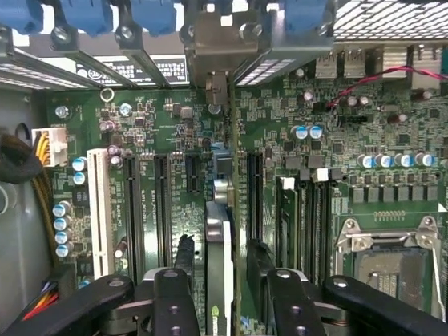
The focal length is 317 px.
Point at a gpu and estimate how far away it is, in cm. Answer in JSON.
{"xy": [221, 269], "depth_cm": 14.1}
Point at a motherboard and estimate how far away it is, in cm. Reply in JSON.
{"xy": [151, 132], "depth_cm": 21.0}
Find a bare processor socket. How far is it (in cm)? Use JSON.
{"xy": [390, 263], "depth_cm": 22.1}
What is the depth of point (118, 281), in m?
0.101
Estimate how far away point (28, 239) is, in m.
0.193
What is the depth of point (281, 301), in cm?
8.8
